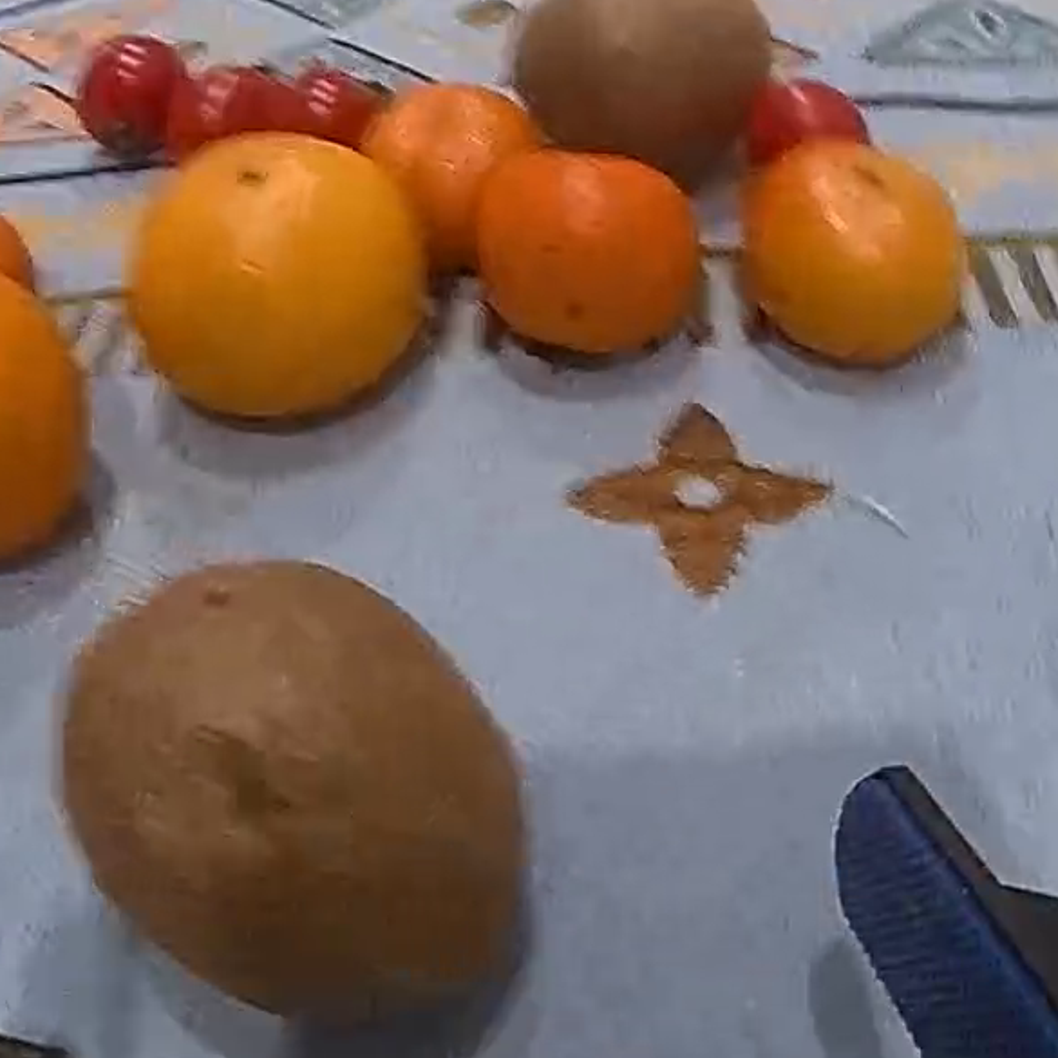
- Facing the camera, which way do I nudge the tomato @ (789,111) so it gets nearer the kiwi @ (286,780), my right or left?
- Right.
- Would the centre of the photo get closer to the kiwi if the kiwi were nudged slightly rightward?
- Yes.
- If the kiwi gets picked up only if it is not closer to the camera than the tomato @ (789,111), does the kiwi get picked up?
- No.
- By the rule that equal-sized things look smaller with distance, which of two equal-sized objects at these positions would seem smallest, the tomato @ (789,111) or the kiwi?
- The tomato.
